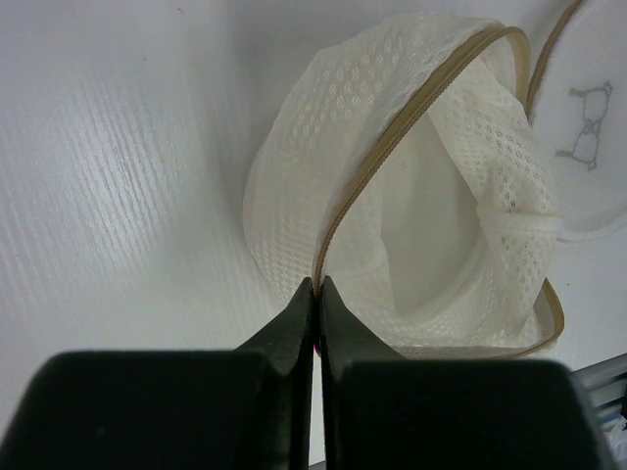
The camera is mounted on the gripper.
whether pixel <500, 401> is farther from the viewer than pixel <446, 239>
No.
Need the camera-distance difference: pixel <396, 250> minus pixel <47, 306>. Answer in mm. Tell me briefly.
47 millimetres more distance.
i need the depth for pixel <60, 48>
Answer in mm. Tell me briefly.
I'd estimate 160 millimetres.
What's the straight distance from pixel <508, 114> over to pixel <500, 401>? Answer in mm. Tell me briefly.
About 216 millimetres.
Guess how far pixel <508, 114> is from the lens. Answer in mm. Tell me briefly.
Somewhere near 210 millimetres.
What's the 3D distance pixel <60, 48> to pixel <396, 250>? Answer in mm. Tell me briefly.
My estimate is 197 millimetres.
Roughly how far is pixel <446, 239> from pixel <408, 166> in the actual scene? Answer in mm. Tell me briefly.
roughly 57 millimetres
